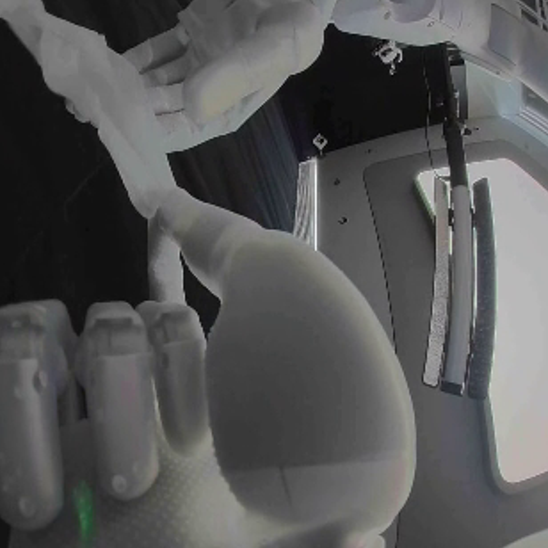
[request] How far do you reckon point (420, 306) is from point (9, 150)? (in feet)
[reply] Approx. 6.2ft
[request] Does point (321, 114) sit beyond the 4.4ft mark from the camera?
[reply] Yes
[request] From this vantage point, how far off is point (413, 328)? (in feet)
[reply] Approx. 4.5ft
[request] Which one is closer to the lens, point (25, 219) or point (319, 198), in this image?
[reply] Point (25, 219)
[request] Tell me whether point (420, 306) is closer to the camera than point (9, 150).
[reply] No
